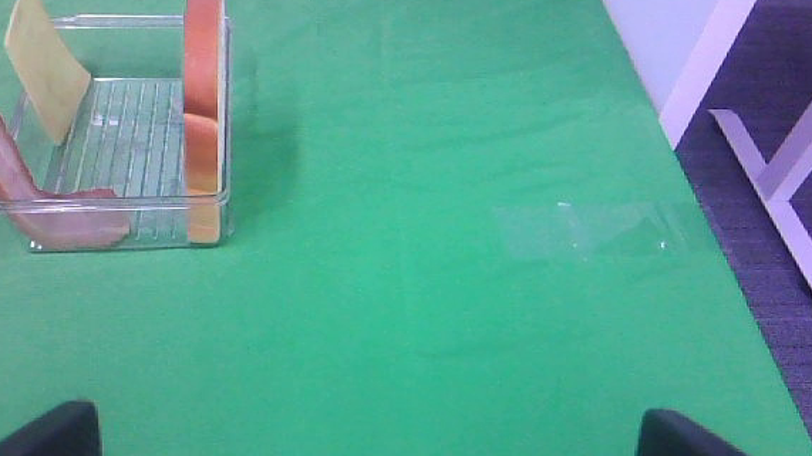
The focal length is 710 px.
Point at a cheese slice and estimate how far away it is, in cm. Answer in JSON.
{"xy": [43, 60], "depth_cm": 46.9}
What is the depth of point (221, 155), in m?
0.40
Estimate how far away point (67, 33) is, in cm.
57.0
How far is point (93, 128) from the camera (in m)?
0.51
